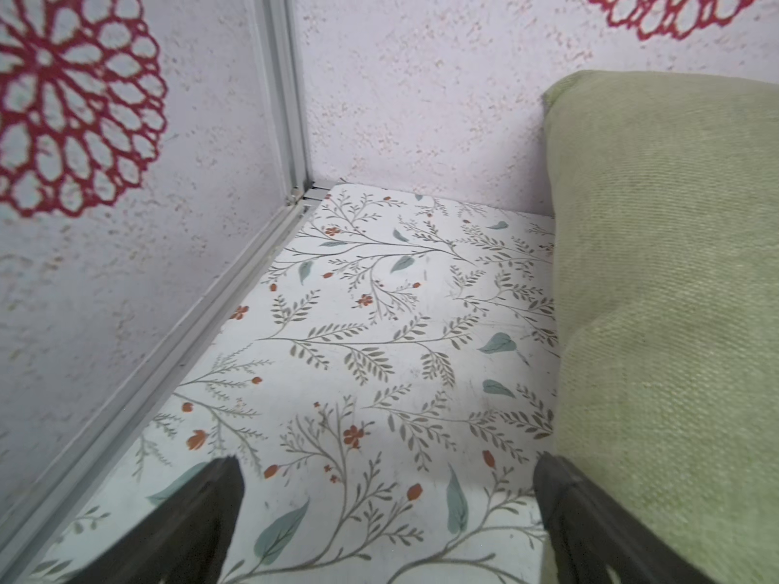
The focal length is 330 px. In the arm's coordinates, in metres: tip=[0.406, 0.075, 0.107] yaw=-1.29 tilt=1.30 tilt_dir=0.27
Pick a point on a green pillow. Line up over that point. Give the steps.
Green pillow: pixel (710, 302)
Going straight down, the gripper lands at: (389, 556)
Offset right in the image ≈ 0.122 m
Offset up in the image ≈ 0.054 m
Image right, in the arm's axes = (cos(yaw), sin(yaw)) = (cos(-1.29), sin(-1.29)) = (0.277, -0.961)
Image up, in the arm's axes = (-sin(yaw), cos(yaw)) = (0.961, 0.277)
Move = offset right · image right + offset up · image up = 0.122 · (0.277, -0.961) + 0.054 · (0.961, 0.277) = (0.086, -0.102) m
Goal = tip + move = (0.406, 0.075) + (0.086, -0.102) = (0.492, -0.027) m
Distance to move = √(0.086² + (-0.102)²) = 0.133 m
Lined up already (within 0.02 m)? 0.133 ≥ 0.02, so no
